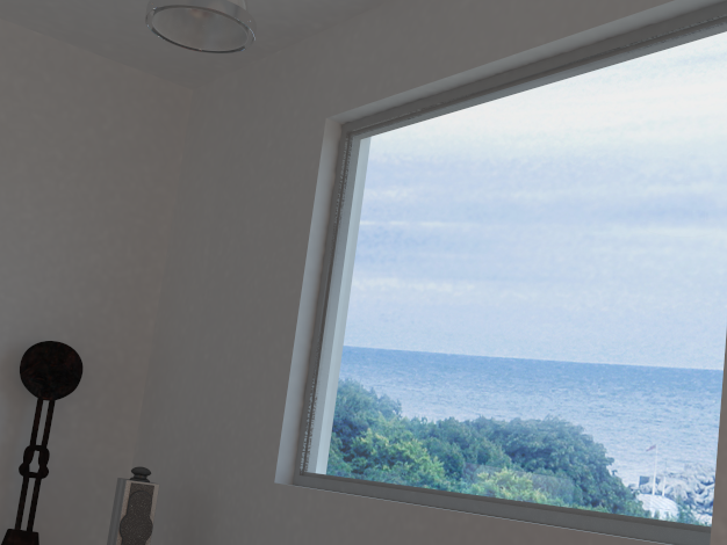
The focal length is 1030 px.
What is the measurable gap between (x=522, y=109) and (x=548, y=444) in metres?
1.38

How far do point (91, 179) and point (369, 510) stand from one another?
280cm

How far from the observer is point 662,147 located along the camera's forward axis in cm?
364

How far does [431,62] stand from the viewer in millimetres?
4563

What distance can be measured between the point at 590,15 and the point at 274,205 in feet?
6.65

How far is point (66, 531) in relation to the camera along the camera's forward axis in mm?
5648

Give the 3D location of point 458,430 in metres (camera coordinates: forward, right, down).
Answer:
(4.09, 0.37, 0.63)

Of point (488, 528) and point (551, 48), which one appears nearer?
point (488, 528)

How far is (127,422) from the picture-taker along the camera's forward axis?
5934 millimetres

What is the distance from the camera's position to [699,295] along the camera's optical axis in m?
3.39

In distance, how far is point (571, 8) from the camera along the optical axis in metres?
3.96

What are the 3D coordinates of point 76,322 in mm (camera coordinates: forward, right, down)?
(5789, -1639, 287)

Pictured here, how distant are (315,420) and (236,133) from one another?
72.6 inches

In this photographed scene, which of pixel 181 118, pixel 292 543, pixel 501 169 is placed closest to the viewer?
pixel 501 169

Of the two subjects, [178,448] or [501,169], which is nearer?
[501,169]

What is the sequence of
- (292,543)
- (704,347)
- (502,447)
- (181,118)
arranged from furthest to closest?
(181,118) → (292,543) → (502,447) → (704,347)

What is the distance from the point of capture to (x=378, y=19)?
4.97 m

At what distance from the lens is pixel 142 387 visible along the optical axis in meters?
6.01

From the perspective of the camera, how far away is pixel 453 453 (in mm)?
4081

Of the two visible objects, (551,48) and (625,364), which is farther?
(551,48)

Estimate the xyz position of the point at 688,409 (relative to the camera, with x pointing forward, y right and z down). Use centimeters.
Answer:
(332, 103, 44)

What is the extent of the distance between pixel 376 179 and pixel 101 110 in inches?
78.7

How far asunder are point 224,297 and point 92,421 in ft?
3.66
